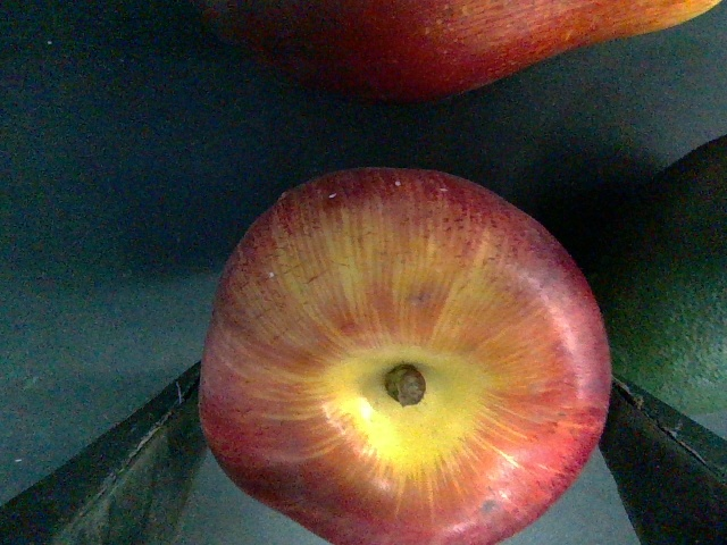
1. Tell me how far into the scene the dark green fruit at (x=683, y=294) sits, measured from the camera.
I'd say 8.1 cm.
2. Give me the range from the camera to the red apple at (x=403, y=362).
That's 6.9 cm.
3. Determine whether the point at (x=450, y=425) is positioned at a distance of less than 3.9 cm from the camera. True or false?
False.
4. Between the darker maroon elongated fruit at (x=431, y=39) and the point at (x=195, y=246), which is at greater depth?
I think the point at (x=195, y=246).
